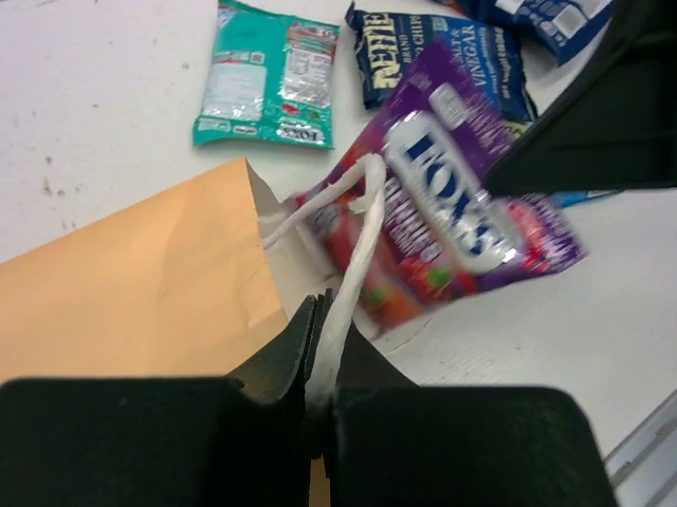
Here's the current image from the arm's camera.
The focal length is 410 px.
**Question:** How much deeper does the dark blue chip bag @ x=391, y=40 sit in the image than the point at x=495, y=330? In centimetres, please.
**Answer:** about 5.9 cm

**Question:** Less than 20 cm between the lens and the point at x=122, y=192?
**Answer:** no

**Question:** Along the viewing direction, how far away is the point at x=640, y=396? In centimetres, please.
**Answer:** about 37.7 cm

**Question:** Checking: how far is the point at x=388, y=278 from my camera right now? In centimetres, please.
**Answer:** about 25.7 cm

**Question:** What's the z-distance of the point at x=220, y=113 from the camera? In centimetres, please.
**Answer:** about 39.4 cm

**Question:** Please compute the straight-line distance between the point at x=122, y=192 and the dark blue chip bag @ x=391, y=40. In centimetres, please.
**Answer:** about 31.5 cm

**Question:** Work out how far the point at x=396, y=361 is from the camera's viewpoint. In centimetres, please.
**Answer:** about 36.0 cm

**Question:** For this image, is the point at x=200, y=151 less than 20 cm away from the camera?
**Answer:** no

